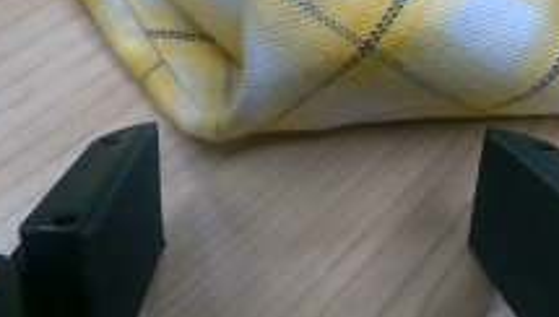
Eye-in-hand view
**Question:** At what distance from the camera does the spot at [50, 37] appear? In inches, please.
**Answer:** 5 inches.

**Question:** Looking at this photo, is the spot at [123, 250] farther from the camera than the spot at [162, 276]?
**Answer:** No.

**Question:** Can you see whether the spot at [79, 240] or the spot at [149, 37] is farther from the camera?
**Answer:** The spot at [149, 37].

